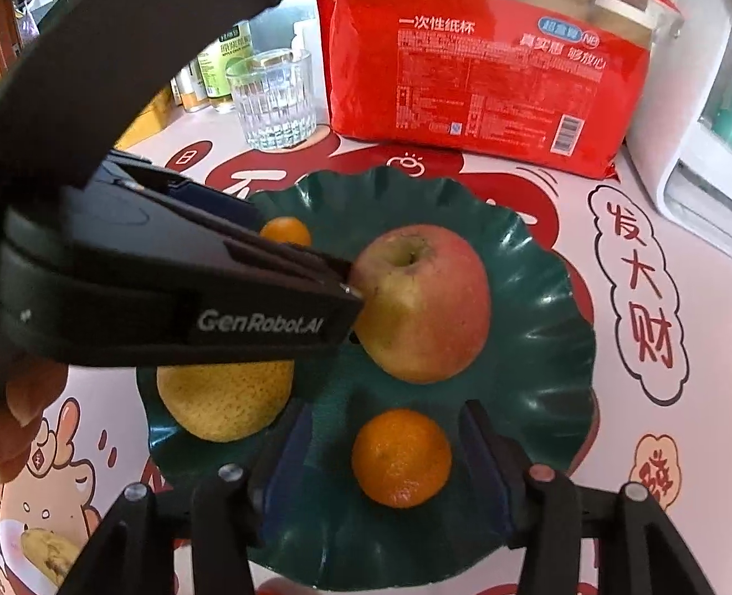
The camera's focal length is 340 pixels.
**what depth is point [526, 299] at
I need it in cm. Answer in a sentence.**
Its depth is about 17.0cm.

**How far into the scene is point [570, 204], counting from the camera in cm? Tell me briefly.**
24.3cm or so.

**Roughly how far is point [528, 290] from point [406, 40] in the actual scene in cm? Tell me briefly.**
Around 19.9cm, point to point.

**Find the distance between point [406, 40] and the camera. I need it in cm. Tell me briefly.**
Roughly 19.7cm from the viewpoint.

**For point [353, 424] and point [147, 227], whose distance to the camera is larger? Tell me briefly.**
Point [353, 424], I'd say.

